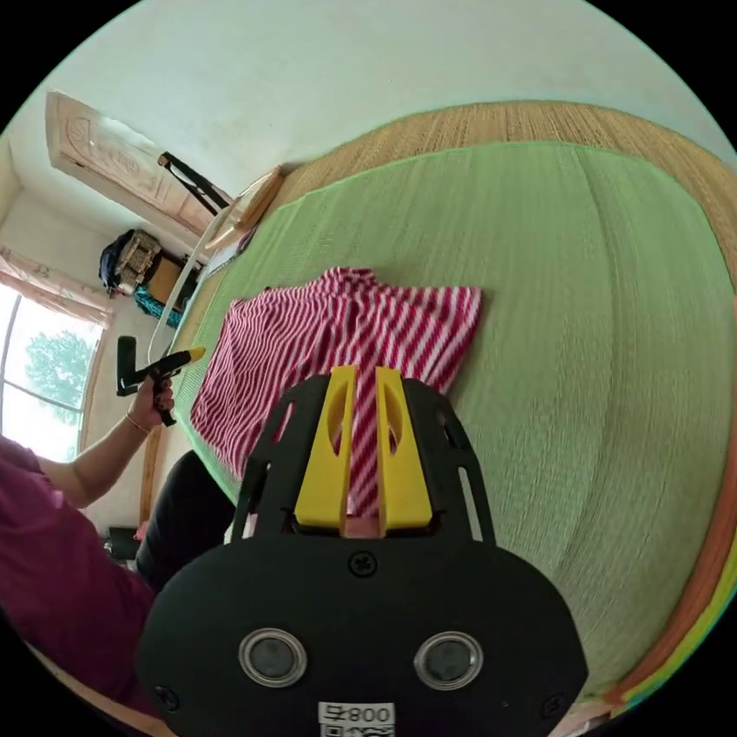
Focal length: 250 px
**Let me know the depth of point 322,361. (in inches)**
15.2 inches

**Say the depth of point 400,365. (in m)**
0.307 metres

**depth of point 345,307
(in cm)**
38.5 centimetres

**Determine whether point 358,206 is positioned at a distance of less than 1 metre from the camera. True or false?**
true

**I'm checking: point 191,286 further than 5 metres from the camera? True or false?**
false

